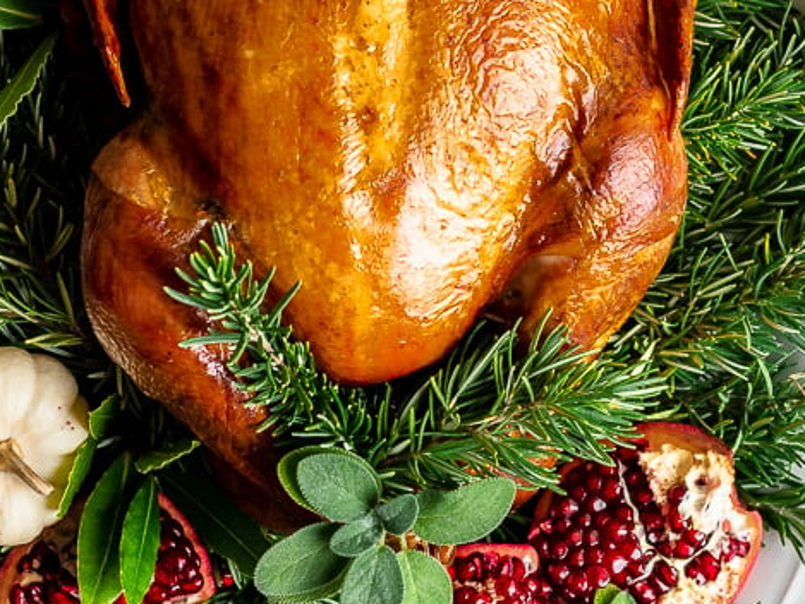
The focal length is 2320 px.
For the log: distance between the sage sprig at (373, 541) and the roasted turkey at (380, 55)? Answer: approx. 16.2 centimetres
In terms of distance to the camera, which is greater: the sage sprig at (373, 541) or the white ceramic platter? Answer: the white ceramic platter
